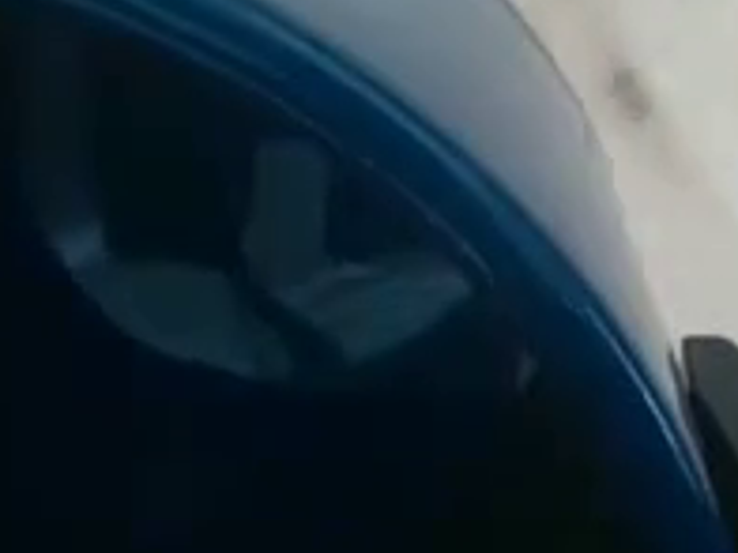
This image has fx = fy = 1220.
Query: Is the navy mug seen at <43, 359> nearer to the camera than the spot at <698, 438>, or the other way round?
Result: The spot at <698, 438>
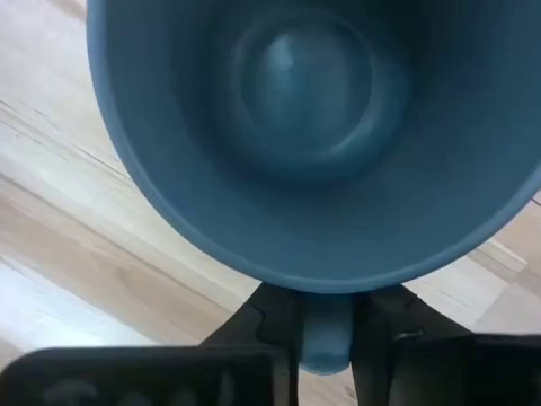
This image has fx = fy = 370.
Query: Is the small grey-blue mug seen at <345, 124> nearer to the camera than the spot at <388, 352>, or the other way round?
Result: The spot at <388, 352>
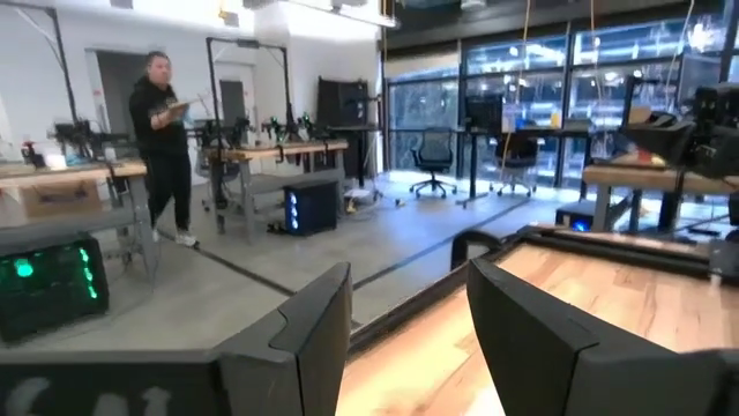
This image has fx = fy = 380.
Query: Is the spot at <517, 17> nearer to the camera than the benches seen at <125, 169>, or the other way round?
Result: The benches seen at <125, 169>
